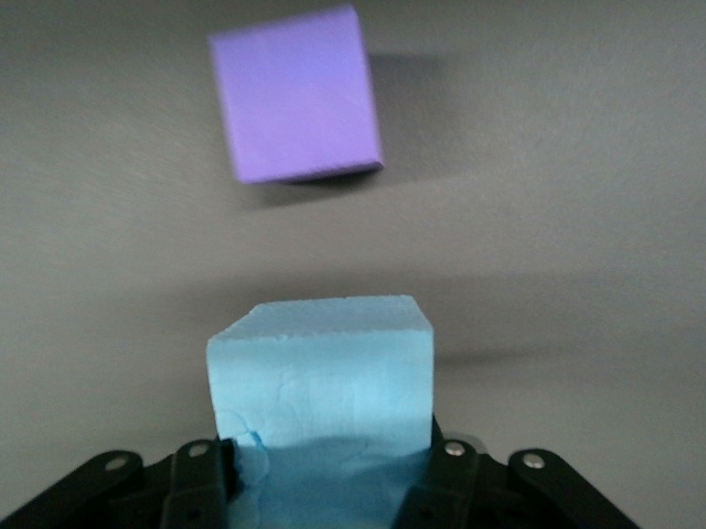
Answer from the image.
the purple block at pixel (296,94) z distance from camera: 173 millimeters.
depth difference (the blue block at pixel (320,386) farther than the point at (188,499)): 21 millimeters.
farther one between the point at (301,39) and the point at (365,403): The point at (301,39).
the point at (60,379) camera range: 280 millimeters.
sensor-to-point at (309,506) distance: 116 millimeters.
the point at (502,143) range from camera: 227 millimeters.
